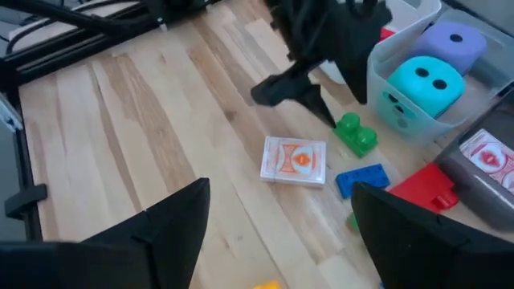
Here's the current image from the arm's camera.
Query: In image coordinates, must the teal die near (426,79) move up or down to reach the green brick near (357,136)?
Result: down
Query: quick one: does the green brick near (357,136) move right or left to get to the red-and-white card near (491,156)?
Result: right
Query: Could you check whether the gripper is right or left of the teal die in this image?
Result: left
